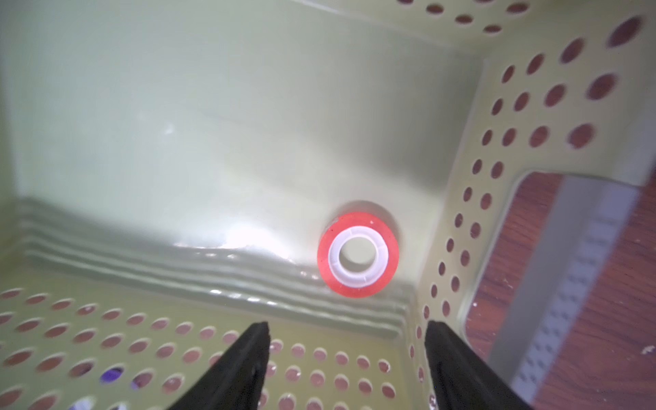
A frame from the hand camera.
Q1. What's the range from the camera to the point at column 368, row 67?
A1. 0.137 metres

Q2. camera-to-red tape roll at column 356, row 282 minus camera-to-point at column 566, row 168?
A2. 0.075 metres

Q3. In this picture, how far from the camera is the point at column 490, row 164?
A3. 0.122 metres

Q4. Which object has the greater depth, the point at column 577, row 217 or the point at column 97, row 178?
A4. the point at column 97, row 178

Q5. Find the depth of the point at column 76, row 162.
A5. 0.141 metres

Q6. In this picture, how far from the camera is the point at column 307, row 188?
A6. 0.152 metres

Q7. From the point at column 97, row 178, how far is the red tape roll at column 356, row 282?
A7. 0.177 metres

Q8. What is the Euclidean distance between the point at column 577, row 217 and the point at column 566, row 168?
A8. 0.018 metres

